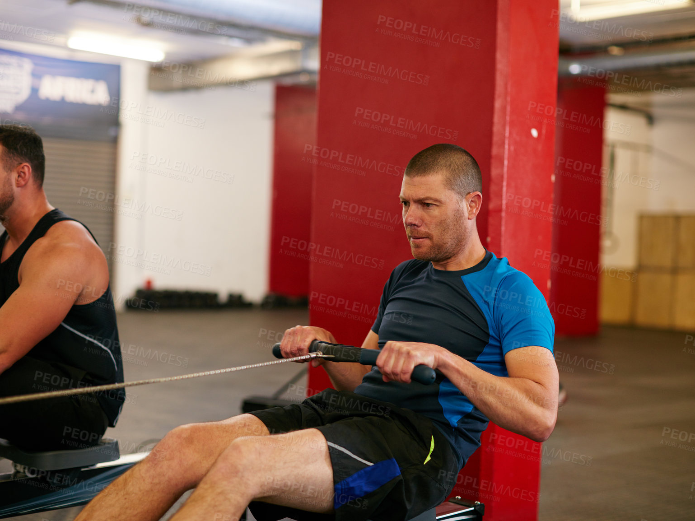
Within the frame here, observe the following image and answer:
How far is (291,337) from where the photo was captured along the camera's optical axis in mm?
1780

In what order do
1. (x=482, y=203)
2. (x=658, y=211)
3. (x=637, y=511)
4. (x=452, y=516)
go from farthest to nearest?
(x=658, y=211), (x=637, y=511), (x=482, y=203), (x=452, y=516)

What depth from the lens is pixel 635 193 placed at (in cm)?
997

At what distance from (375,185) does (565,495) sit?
1.56m

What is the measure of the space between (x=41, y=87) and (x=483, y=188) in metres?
6.93

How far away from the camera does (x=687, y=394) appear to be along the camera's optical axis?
520 centimetres

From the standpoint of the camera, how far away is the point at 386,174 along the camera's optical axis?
2.53 meters

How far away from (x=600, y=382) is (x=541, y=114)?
3.74 meters

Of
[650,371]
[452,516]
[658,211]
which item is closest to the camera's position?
[452,516]

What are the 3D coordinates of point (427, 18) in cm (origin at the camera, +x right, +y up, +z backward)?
(28, 83, -239)

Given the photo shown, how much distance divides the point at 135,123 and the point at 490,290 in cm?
785

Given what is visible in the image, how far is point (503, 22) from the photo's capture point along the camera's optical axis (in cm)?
220

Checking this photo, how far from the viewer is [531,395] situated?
151 centimetres

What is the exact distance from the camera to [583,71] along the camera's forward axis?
650 centimetres

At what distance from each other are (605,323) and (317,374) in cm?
812

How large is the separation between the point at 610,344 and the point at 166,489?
285 inches

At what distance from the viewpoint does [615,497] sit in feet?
9.62

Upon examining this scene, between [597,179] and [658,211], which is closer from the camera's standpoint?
[597,179]

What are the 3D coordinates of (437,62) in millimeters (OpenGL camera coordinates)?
(307, 675, -2374)

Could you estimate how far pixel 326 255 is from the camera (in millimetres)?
2716

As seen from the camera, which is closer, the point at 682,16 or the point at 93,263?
the point at 93,263

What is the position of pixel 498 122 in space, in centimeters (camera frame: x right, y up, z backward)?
(48, 44, -222)

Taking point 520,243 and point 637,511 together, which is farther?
point 637,511
